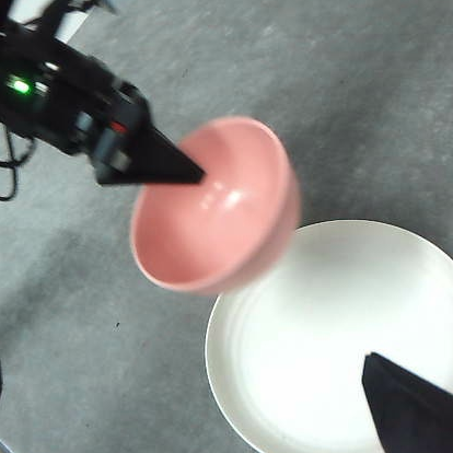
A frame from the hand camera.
Horizontal direction for moving the bowl at (206,236) to the white plate at (356,288)? (left/right)
Answer:
Right.
After a forward step of 10 cm, would the gripper's fingertips sit short of the bowl at (206,236)?
Answer:
Yes.
